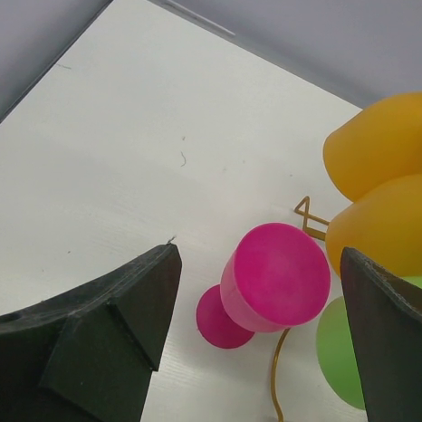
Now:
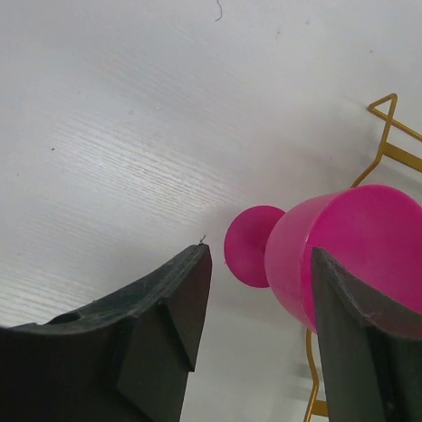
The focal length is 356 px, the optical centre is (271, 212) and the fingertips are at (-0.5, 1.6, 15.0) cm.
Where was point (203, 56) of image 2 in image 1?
[174, 187]
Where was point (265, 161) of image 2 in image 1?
[223, 250]
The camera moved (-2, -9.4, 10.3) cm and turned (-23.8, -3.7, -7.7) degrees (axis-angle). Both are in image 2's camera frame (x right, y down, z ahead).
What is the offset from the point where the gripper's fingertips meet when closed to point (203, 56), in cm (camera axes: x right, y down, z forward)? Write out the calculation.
Match in image 1: (174, 187)
Lens distortion: small
With the camera's turn undone = (174, 187) rotated by (23.8, 3.7, 7.7) degrees = (203, 13)
Parallax in y = 13 − 56 = -43 px
Pixels from centre = 13 − 212 = -199 px
Depth = (focal length × move down − pixels from centre × move ahead) / parallax = (356 × (-9.4) − (-199) × 10.3) / (-43) = (-3346.4 − (-2049.7)) / (-43) = -1296.7 / (-43) = 30.2 cm
Right of the camera ≈ -5.8 cm
Down from the camera ≈ -13.4 cm
Offset = (right, down, depth) − fingertips = (-5.8, -13.4, 30.2) − (-0.5, 1.6, 15.0) = (-5.3, -15.0, 15.2) cm
Would the fingertips close on that exact spot? no
